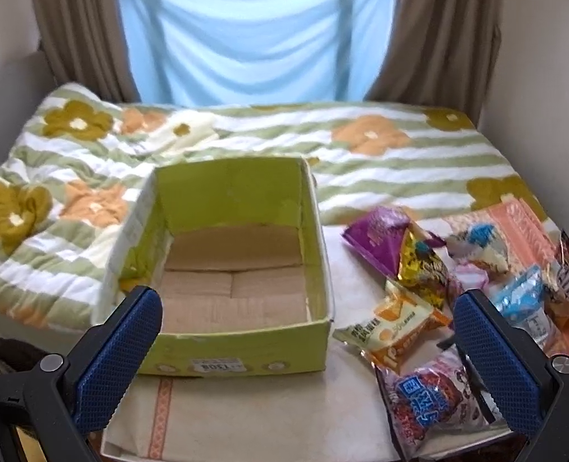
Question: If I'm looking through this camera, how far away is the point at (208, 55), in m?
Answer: 1.465 meters from the camera.

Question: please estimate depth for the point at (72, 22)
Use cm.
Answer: I'd say 112.5 centimeters.

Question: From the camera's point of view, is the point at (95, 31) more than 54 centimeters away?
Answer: yes

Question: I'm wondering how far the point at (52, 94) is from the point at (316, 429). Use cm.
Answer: About 150.5 centimeters.

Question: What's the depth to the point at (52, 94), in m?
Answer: Close to 1.139 meters.

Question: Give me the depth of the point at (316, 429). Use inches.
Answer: Somewhere near 13.3 inches.

